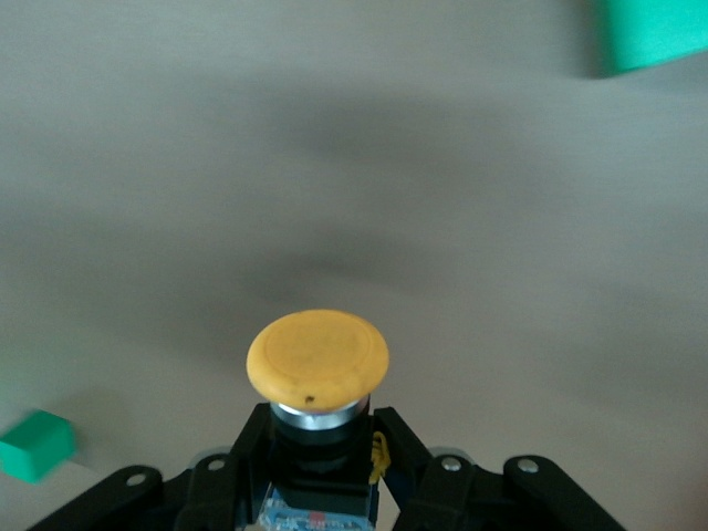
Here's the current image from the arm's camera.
> Please report the distance between the lens and the button seen at (316, 357). Answer in inches. Answer in a sentence.
The button seen at (316, 357) is at a depth of 4.8 inches.
> Which is further off, pixel (218, 419) or pixel (251, 135)? Answer in a sentence.
Of pixel (218, 419) and pixel (251, 135), the more remote from the camera is pixel (218, 419).
> depth from camera for pixel (440, 232)
Answer in inches. Answer in a sentence.
Judging by eye, pixel (440, 232) is 11.3 inches from the camera.
> How far is pixel (215, 506) from where the picture was taken, in inches? Answer in a sentence.
Pixel (215, 506) sits 3.6 inches from the camera.
> How do pixel (503, 195) and pixel (100, 256) compare, which is closer to the camera? Answer in a sentence.
In the comparison between pixel (503, 195) and pixel (100, 256), the closer to the camera is pixel (503, 195).
